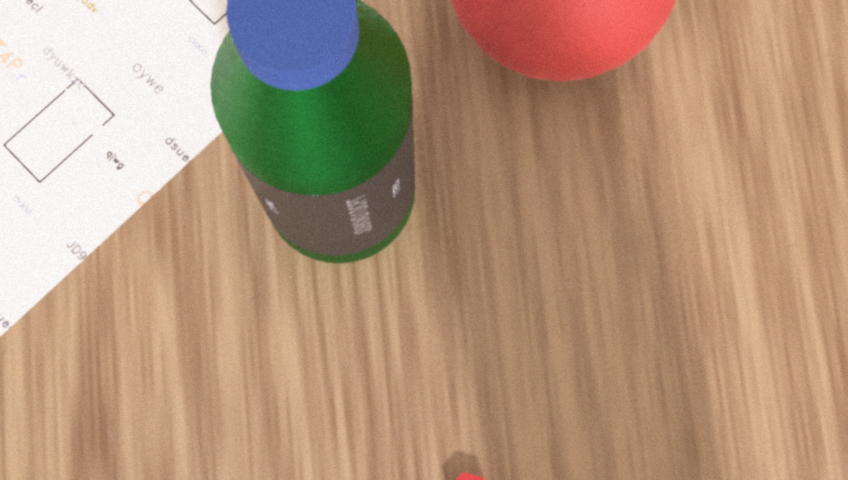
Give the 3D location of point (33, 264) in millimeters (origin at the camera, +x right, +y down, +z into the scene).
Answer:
(-139, 9, 435)

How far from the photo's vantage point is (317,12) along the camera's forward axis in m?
0.28

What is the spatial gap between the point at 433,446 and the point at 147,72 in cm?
17.2

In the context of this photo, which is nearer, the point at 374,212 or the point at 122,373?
the point at 374,212

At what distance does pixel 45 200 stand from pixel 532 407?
18.9 cm

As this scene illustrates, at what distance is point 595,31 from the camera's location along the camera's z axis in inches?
15.42

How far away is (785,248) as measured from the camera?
43.6 centimetres

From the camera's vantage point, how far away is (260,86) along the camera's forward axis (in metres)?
0.30

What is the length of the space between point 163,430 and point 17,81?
0.14 metres

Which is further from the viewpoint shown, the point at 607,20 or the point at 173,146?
the point at 173,146

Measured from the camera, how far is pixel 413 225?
0.44m

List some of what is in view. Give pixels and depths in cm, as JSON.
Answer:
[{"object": "bottle", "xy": [319, 121], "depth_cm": 30.6}]

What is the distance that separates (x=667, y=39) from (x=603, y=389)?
132mm

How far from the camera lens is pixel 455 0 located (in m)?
0.41

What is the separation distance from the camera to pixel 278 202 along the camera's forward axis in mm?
360

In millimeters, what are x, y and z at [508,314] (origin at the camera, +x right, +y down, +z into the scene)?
(30, 26, 431)

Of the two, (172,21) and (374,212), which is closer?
(374,212)

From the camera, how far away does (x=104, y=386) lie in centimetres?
42.6
